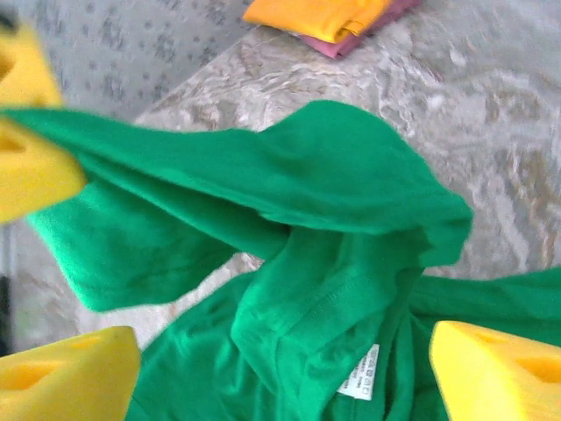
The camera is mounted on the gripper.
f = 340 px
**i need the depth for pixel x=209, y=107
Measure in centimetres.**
approximately 50.6 centimetres

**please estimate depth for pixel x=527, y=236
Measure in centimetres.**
approximately 25.4 centimetres

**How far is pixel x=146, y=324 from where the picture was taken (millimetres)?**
approximately 340 millimetres

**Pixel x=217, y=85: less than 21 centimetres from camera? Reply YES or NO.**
NO

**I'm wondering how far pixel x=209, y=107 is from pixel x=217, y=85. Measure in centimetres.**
approximately 4.8 centimetres

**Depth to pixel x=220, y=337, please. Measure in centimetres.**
approximately 29.5 centimetres

